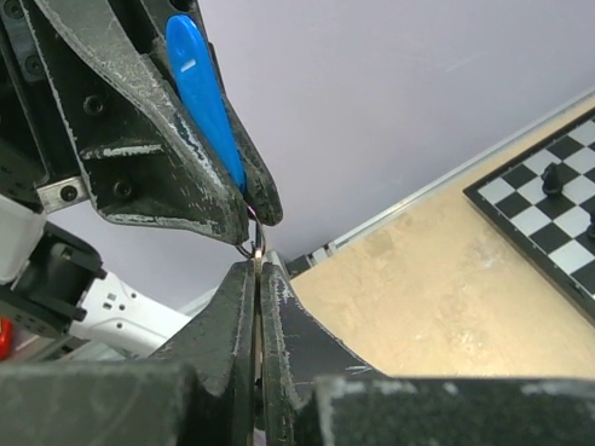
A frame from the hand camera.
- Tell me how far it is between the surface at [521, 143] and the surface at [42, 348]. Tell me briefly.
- approx 98.0 cm
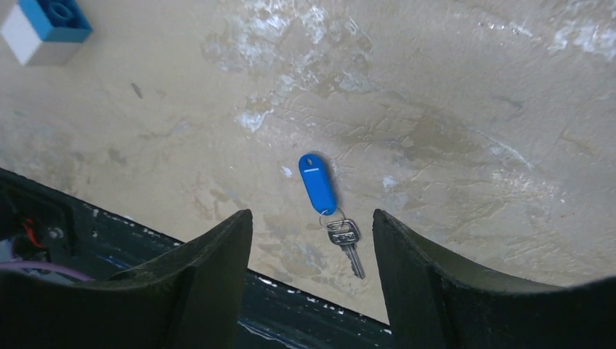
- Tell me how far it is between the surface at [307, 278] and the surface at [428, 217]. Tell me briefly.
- approx 11.9 cm
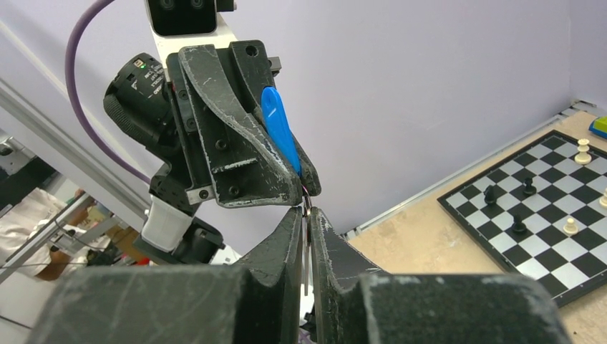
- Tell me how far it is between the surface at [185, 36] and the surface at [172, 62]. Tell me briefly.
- approx 3.0 cm
